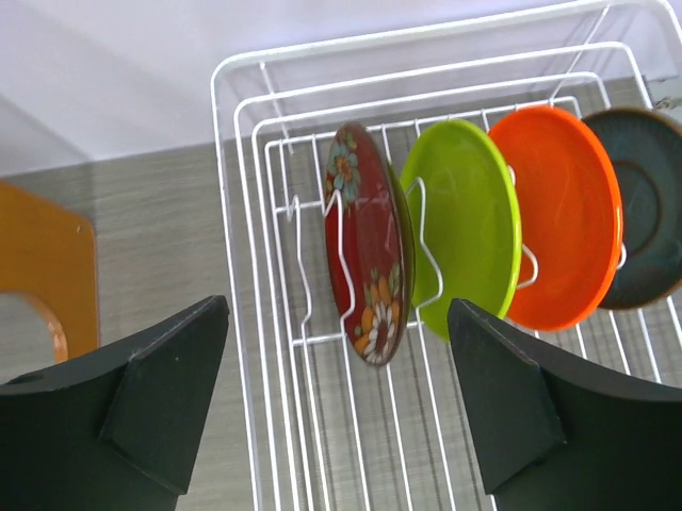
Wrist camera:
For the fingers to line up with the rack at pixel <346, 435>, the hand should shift 0.006 m to the right.
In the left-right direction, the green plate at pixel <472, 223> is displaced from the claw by 0.085 m to the right.
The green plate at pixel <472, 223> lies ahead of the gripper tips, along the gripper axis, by 0.105 m.
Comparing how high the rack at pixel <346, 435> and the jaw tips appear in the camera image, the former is lower.
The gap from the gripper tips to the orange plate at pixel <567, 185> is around 0.181 m.
